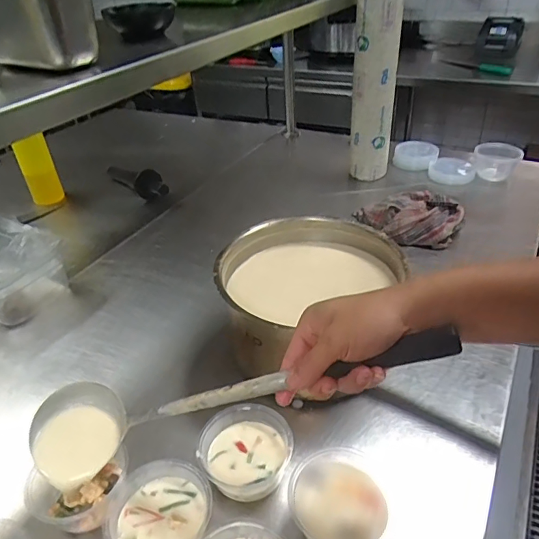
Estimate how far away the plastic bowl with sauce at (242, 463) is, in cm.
52.5
